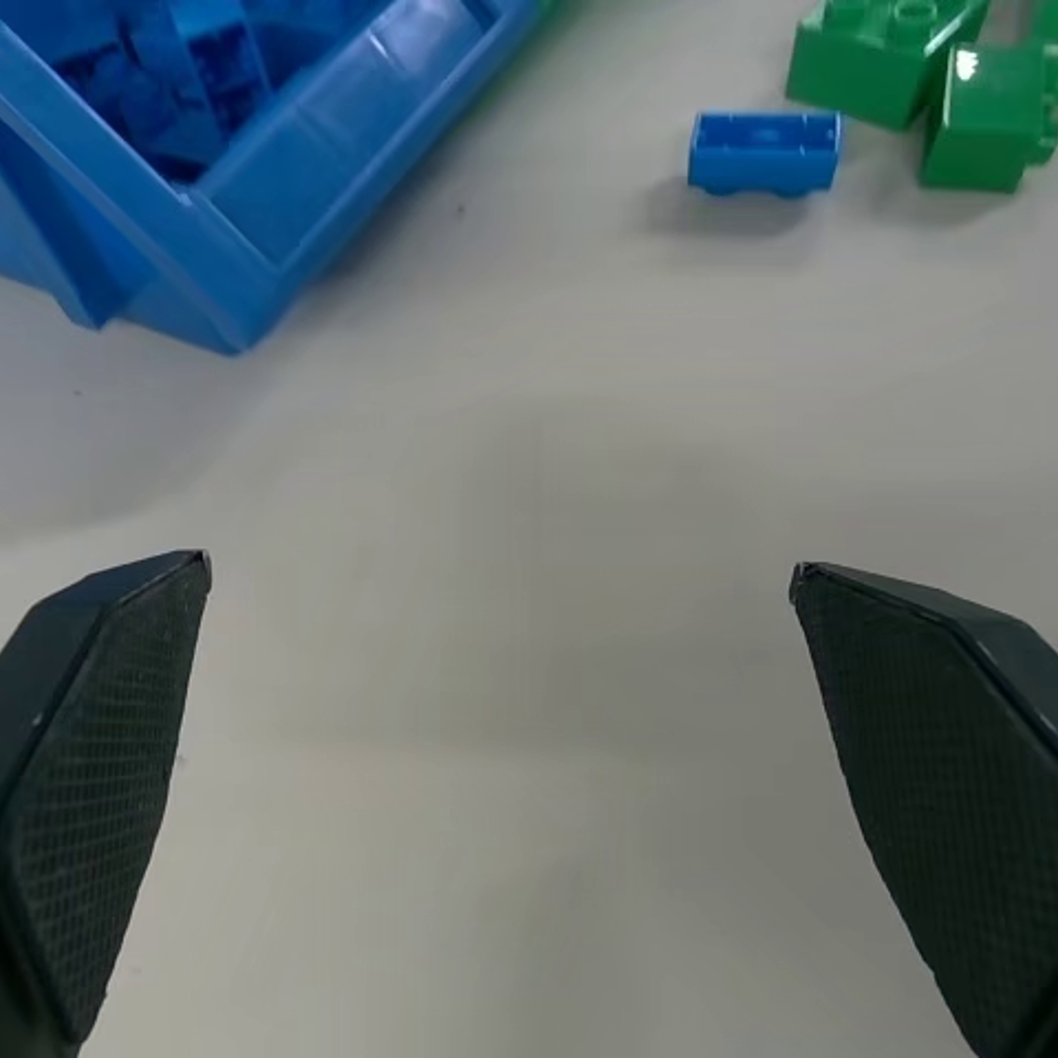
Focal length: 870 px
Query: Distance of the small blue block at <785, 155> relative to the green block at <992, 126>, in meters?
Result: 0.04
Query: How much length does the small blue block at <785, 155> have, in meters?
Result: 0.03
